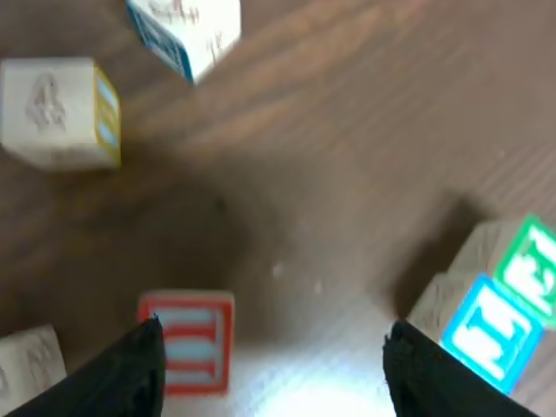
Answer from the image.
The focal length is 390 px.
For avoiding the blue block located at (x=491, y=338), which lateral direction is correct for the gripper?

left

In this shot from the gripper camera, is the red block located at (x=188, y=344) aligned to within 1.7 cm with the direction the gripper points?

no

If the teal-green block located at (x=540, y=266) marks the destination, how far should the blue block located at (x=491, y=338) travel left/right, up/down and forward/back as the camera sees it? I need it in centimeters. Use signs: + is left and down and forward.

-2.1, -2.4, +0.7

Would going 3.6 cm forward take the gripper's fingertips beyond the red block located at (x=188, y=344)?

yes

